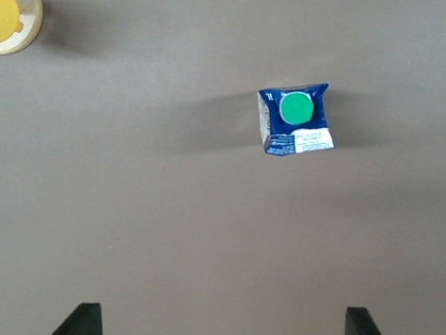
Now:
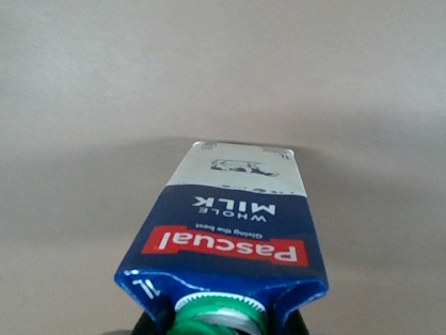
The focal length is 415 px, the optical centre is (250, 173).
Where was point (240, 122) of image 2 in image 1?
[299, 54]
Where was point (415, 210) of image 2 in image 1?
[413, 97]
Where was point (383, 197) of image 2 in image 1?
[391, 91]
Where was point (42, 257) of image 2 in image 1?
[188, 152]
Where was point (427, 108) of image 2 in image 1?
[411, 31]
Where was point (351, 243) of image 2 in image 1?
[375, 123]
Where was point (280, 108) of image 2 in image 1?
[321, 43]
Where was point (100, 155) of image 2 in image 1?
[219, 84]
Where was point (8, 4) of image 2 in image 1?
[160, 2]
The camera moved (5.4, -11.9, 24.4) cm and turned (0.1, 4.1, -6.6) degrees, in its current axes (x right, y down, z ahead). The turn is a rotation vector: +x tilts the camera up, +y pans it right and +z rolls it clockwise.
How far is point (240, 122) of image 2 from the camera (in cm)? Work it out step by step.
In image 1: (299, 54)
Lens distortion: small
With the camera's turn undone = (299, 54) rotated by (-0.1, -4.1, 6.6) degrees = (282, 60)
Disparity in y = 60 - 122 = -62 px
Pixels from centre = 60 - 173 = -113 px
Depth = (focal length * move down - pixels from centre * move ahead) / disparity = (415 * (-11.9) - (-113) * 24.4) / (-62) = (-4938.5 - (-2757.2)) / (-62) = -2181.3 / (-62) = 35.2 cm
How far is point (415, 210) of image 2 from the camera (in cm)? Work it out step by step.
In image 1: (413, 97)
Lens distortion: small
With the camera's turn undone = (413, 97) rotated by (-0.1, -4.1, 6.6) degrees = (387, 117)
Disparity in y = 117 - 210 = -93 px
Pixels from centre = 117 - 173 = -56 px
Depth = (focal length * move down - pixels from centre * move ahead) / disparity = (415 * (-11.9) - (-56) * 24.4) / (-93) = (-4938.5 - (-1366.4)) / (-93) = -3572.1 / (-93) = 38.4 cm
